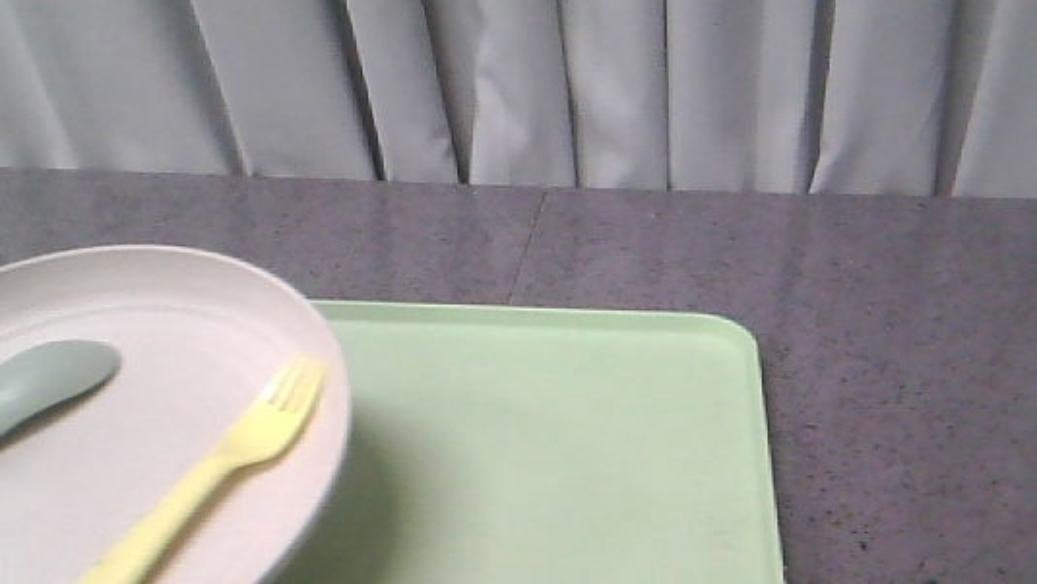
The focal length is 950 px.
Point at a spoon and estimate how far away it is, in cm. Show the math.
Location: (49, 375)
Edges: (11, 357), (44, 410)
Span in pixels = sqrt((44 - 11)^2 + (410 - 357)^2) = 62 px
Physical span: about 2.7 cm
Distance from the camera = focal length * physical span / span in pixels = 950 * 2.7 / 62 = 41.4 cm
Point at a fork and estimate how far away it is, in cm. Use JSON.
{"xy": [260, 435], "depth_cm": 40.0}
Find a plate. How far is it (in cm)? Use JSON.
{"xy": [204, 326], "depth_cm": 44.7}
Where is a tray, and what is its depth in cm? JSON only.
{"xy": [547, 530], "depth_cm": 41.2}
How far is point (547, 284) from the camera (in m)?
0.595
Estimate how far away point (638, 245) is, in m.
0.635
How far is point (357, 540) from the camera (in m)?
0.409
